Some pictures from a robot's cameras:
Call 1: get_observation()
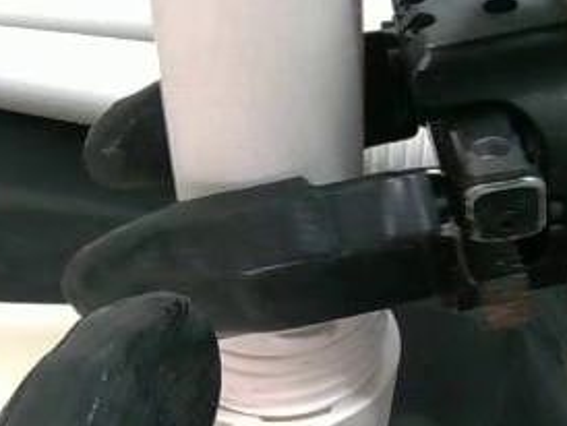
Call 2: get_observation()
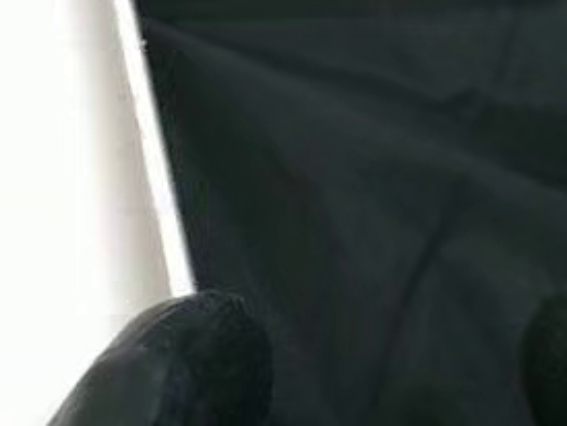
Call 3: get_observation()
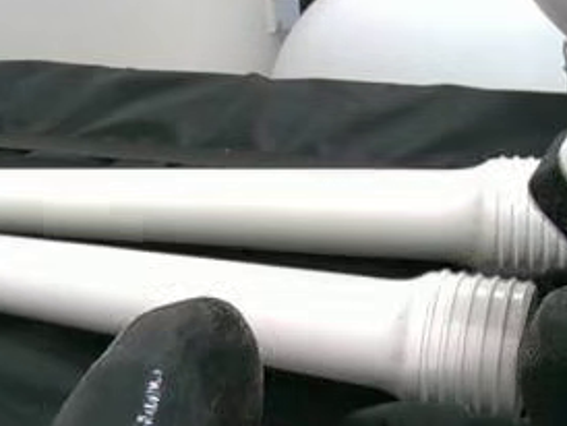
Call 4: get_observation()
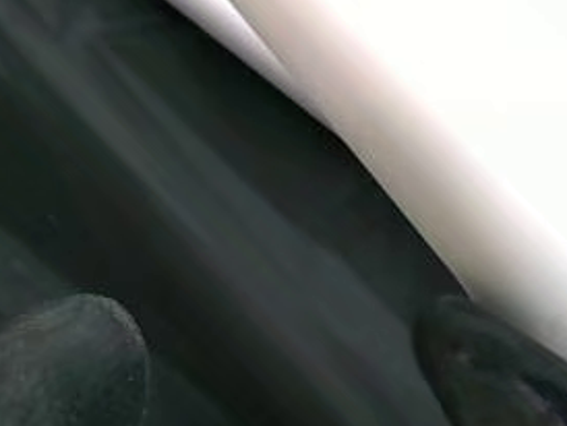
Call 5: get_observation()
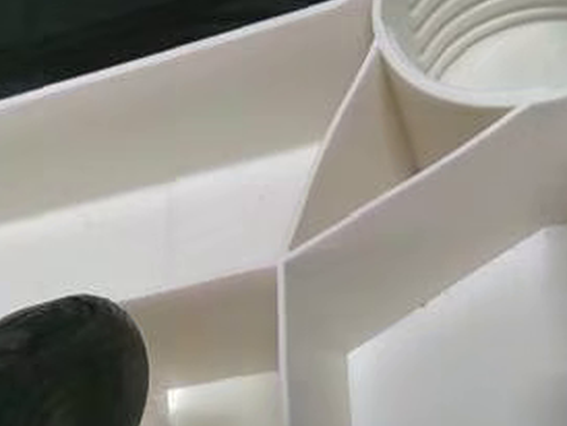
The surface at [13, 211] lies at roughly 8 in from the camera.
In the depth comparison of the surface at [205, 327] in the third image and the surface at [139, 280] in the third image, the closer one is the surface at [205, 327] in the third image.
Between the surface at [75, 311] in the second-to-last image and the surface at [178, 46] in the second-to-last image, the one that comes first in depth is the surface at [75, 311] in the second-to-last image.
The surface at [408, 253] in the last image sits 5 in from the camera.
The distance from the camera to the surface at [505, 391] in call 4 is 5 in.
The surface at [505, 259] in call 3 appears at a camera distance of 10 in.
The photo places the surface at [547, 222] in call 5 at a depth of 5 in.
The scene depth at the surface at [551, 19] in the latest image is 6 in.
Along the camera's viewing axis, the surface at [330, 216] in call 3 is 11 in out.
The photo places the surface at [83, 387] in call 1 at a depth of 3 in.
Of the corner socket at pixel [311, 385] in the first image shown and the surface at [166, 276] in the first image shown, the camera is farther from the corner socket at pixel [311, 385] in the first image shown.
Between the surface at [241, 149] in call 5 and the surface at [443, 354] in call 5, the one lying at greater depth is the surface at [241, 149] in call 5.
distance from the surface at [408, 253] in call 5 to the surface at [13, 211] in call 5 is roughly 4 in
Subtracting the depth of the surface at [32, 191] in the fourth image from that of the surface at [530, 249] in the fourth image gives -4 in.
